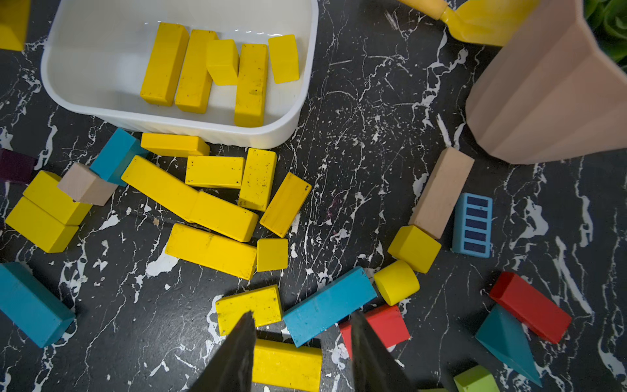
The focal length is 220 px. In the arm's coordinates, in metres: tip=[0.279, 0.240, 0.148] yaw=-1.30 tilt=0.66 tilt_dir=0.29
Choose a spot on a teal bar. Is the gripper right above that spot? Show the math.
Teal bar: at (328, 304)
Spot straight below the gripper: (307, 278)
Error right in the image ≈ 0.020 m
Error up in the image ≈ -0.020 m
Image right, in the arm's axes = (cos(yaw), sin(yaw)) = (cos(-1.30), sin(-1.30)) = (0.267, -0.964)
Image up, in the arm's axes = (-sin(yaw), cos(yaw)) = (0.964, 0.267)
Move = error right × image right + error up × image up = 0.020 × (0.267, -0.964) + (-0.020) × (0.964, 0.267) = (-0.014, -0.025) m
Goal = tip + move = (0.279, 0.240) + (-0.014, -0.025) = (0.265, 0.215) m
Distance to move = √((-0.014)² + (-0.025)²) = 0.029 m
Lined up (within 0.02 m)? 0.029 ≥ 0.02, so no
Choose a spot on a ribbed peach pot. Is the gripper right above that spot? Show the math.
Ribbed peach pot: at (542, 101)
Spot straight below the gripper: (307, 278)
Error right in the image ≈ 0.177 m
Error up in the image ≈ 0.132 m
Image right, in the arm's axes = (cos(yaw), sin(yaw)) = (cos(-1.30), sin(-1.30)) = (0.267, -0.964)
Image up, in the arm's axes = (-sin(yaw), cos(yaw)) = (0.964, 0.267)
Move = error right × image right + error up × image up = 0.177 × (0.267, -0.964) + 0.132 × (0.964, 0.267) = (0.175, -0.135) m
Goal = tip + move = (0.279, 0.240) + (0.175, -0.135) = (0.454, 0.105) m
Distance to move = √(0.175² + (-0.135)²) = 0.221 m
Lined up (within 0.02 m)? 0.221 ≥ 0.02, so no
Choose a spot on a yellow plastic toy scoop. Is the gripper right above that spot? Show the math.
Yellow plastic toy scoop: at (474, 20)
Spot straight below the gripper: (307, 278)
Error right in the image ≈ 0.199 m
Error up in the image ≈ 0.279 m
Image right, in the arm's axes = (cos(yaw), sin(yaw)) = (cos(-1.30), sin(-1.30)) = (0.267, -0.964)
Image up, in the arm's axes = (-sin(yaw), cos(yaw)) = (0.964, 0.267)
Move = error right × image right + error up × image up = 0.199 × (0.267, -0.964) + 0.279 × (0.964, 0.267) = (0.322, -0.117) m
Goal = tip + move = (0.279, 0.240) + (0.322, -0.117) = (0.601, 0.123) m
Distance to move = √(0.322² + (-0.117)²) = 0.343 m
Lined up (within 0.02 m)? 0.343 ≥ 0.02, so no
